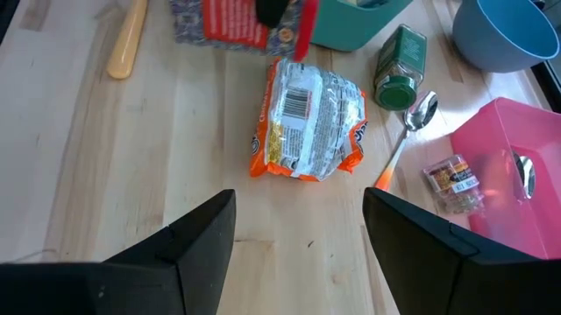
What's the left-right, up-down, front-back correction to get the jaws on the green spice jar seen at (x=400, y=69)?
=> right: 5.0 in, up: 1.3 in, forward: 9.5 in
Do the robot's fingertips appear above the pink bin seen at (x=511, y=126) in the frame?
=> no
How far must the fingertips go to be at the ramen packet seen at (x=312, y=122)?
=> 6.3 in
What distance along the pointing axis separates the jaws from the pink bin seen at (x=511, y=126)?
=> 9.9 in
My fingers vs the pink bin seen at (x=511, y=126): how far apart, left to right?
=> right: 11.1 in
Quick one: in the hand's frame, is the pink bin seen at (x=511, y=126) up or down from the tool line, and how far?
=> down: 1.4 in
